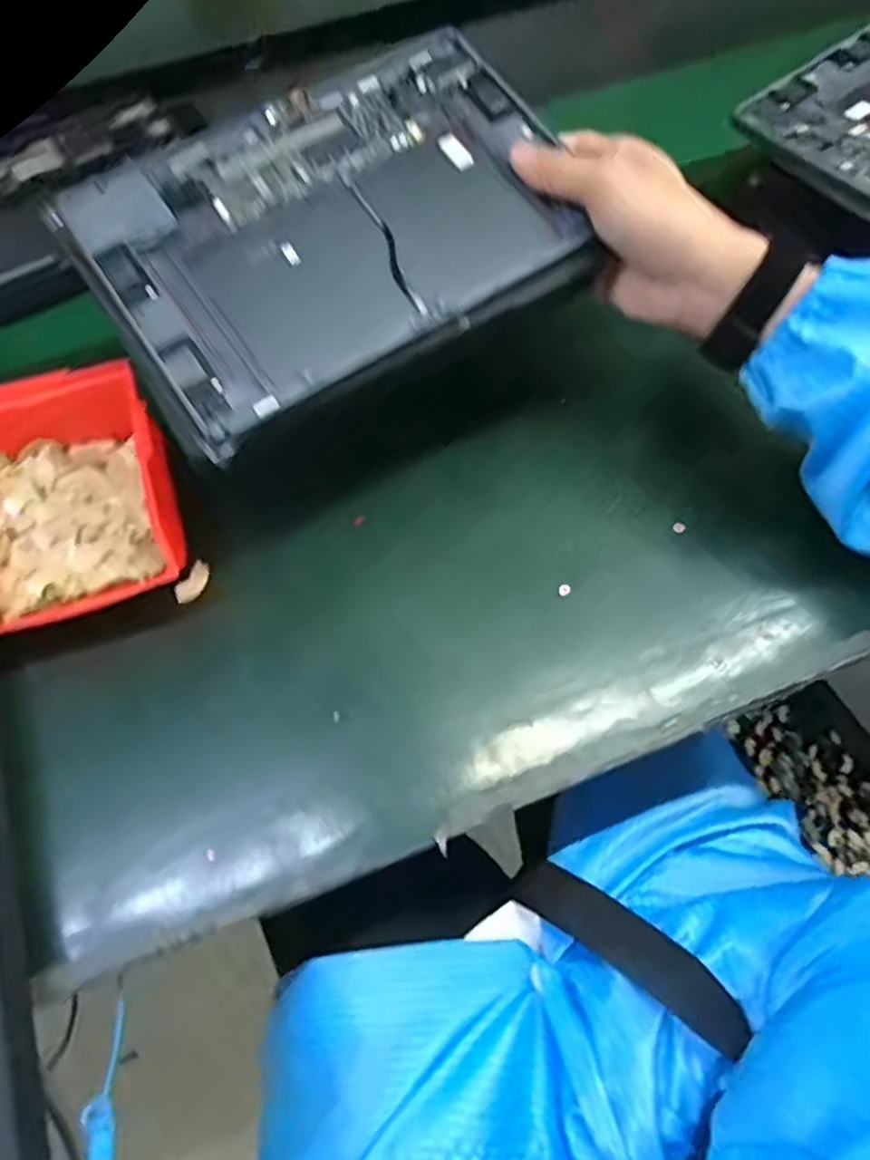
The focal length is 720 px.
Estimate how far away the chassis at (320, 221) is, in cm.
38.2
